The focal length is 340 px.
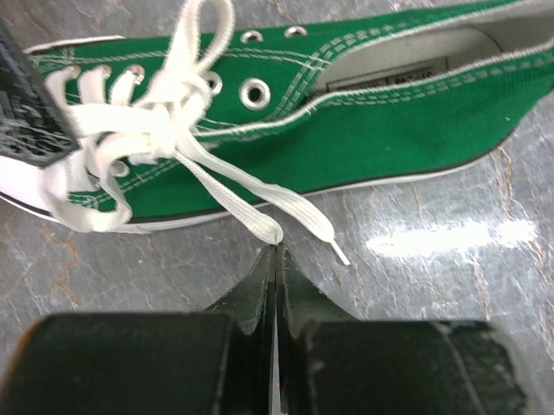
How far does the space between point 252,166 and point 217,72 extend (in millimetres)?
40

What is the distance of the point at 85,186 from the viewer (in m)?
0.142

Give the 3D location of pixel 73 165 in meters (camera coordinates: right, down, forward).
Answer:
(-0.080, -0.017, 0.135)

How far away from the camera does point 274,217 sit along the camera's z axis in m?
0.180

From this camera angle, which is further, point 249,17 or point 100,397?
point 249,17

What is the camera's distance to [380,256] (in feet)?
0.568

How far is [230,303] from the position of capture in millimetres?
85

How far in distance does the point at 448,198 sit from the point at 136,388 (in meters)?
0.166

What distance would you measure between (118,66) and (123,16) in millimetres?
70

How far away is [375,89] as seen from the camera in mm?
118

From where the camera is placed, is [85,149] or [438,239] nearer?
[85,149]

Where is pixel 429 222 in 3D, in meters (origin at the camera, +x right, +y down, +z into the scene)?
(0.075, 0.008, 0.167)

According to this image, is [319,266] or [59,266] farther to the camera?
[59,266]

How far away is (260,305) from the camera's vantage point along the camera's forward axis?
0.084 metres

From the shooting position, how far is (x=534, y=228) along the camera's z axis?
6.26 inches

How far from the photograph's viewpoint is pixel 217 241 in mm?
187

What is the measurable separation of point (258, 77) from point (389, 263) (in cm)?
11.3

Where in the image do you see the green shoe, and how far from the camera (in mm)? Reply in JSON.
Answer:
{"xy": [372, 147], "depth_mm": 130}
